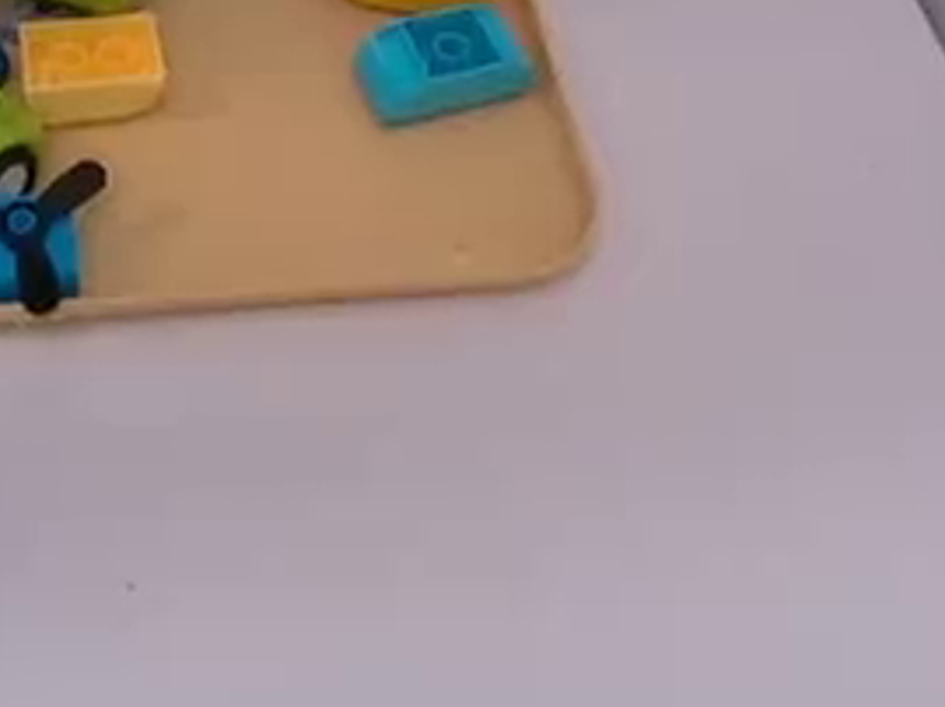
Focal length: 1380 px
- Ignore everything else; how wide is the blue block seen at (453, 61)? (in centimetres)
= 3.9
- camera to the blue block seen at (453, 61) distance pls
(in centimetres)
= 50.5
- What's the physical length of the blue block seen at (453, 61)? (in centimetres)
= 6.1
